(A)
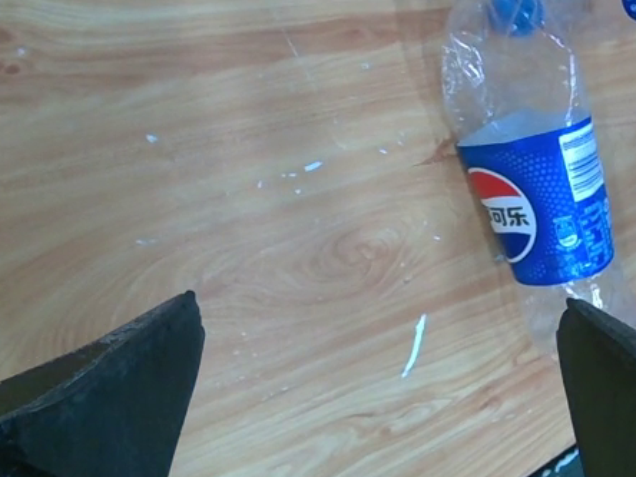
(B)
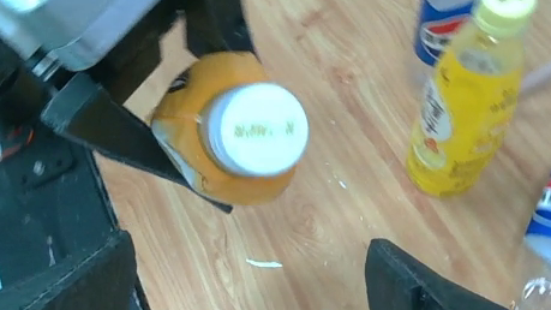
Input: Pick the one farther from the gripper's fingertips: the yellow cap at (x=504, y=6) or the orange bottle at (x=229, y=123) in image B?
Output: the yellow cap
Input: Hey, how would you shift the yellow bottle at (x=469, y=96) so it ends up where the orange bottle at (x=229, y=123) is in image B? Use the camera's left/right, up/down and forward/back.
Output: left by 14.8 cm, then down by 3.9 cm, then back by 18.1 cm
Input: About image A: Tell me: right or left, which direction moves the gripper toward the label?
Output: right
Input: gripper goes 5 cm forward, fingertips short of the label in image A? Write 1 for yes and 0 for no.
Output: 1
